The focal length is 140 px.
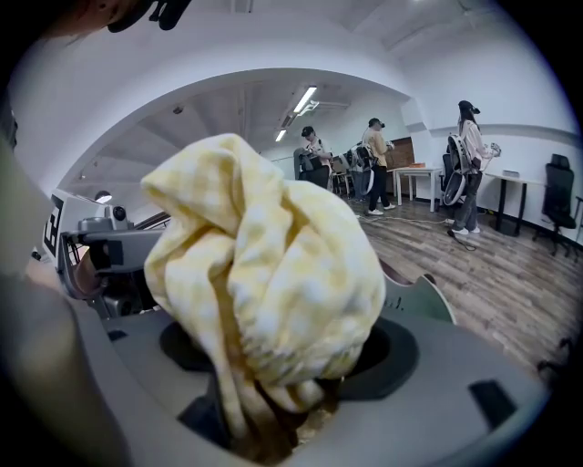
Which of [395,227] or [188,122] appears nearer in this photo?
[395,227]

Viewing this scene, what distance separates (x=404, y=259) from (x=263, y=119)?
518.3 centimetres

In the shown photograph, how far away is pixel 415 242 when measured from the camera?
1.140 meters

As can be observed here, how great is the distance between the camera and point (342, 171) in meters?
3.719

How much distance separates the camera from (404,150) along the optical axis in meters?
2.030

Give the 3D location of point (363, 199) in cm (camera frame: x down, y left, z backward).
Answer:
(-83.1, -183.9, -301.6)

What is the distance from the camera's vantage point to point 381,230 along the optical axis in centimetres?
158.5

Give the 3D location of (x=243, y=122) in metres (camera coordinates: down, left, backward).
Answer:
(-3.387, 1.333, -3.424)

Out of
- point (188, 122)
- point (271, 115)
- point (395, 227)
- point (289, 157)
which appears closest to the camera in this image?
point (395, 227)

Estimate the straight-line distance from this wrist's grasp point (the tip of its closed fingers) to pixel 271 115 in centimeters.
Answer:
518.7

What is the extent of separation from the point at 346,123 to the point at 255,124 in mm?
2968

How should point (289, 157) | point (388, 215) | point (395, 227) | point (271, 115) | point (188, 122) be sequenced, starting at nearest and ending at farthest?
point (395, 227) < point (388, 215) < point (188, 122) < point (271, 115) < point (289, 157)

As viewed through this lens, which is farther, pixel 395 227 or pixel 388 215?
pixel 388 215

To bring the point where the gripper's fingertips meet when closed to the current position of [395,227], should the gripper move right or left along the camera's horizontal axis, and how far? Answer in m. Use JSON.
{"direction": "right", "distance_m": 1.419}

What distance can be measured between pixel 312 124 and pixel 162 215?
5.398 metres

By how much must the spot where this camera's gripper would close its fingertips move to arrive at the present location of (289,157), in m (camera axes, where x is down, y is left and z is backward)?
(-3.088, -0.076, -4.948)

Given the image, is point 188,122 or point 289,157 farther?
point 289,157

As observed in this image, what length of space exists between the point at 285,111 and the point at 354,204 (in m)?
3.525

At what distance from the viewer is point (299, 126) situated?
4373 millimetres

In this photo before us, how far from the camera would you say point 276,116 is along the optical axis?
12.075 ft

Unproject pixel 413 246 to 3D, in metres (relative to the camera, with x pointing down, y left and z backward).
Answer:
(0.131, -1.270, -1.105)

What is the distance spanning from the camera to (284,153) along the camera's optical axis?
5011 mm

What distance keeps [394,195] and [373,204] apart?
1.247 metres

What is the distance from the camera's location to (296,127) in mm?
4420

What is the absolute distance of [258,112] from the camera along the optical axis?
3.253m

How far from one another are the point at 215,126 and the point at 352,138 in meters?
4.060
